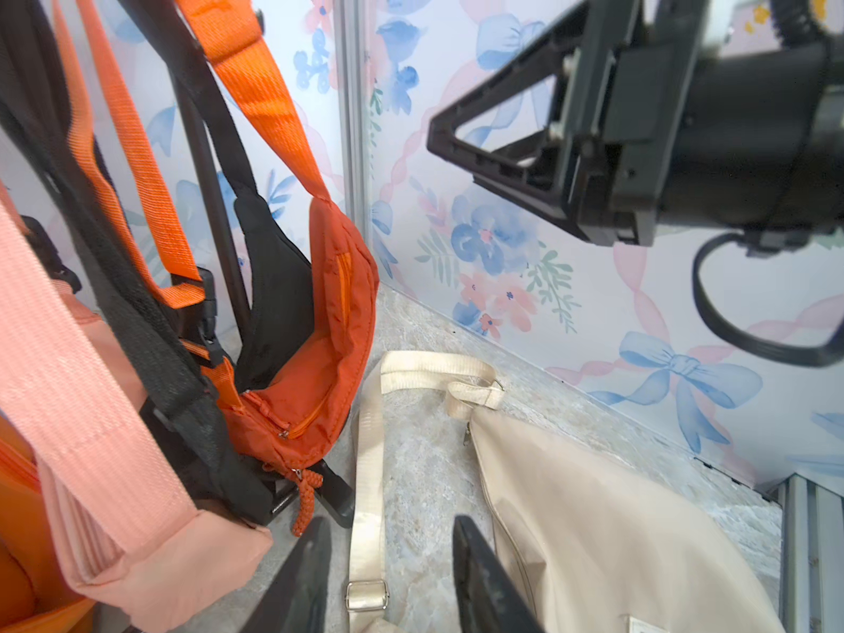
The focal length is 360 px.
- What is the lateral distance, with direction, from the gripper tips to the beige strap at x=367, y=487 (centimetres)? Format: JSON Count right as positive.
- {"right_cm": -2.7}
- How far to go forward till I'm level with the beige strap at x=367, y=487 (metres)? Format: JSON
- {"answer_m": 0.210}
